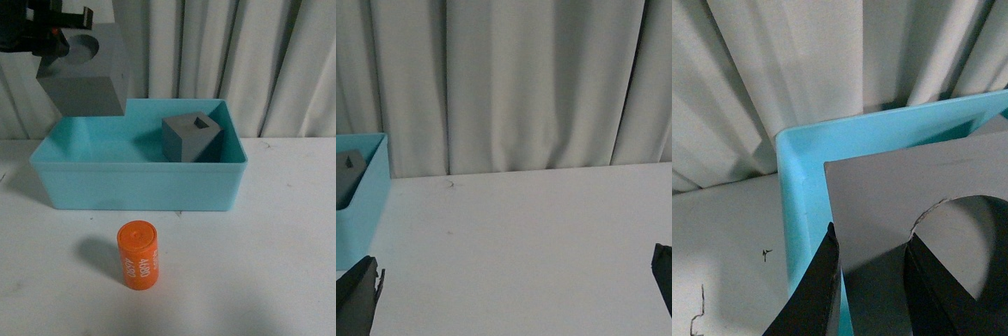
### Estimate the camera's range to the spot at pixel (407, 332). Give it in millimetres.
365 mm

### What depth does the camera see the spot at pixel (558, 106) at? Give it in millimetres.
637 mm

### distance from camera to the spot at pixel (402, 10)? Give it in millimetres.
509 mm

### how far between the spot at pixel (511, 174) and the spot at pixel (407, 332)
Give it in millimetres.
373 mm

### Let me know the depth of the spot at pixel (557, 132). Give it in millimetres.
666 mm

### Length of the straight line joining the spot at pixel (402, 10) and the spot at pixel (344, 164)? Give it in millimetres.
252 mm

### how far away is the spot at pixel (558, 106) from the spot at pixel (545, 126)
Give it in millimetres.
43 mm

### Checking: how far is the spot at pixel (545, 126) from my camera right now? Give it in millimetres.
652 mm

